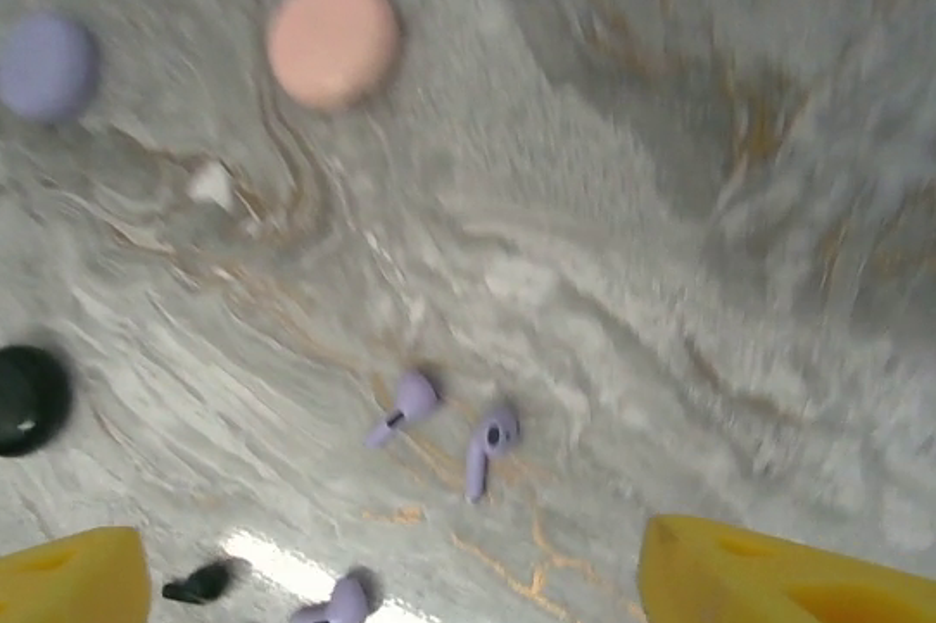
The end effector reaches the stemmed lilac earbud at (346, 608) with its fingertips after moving 1 centimeter to the left, 12 centimeters down and 9 centimeters forward.
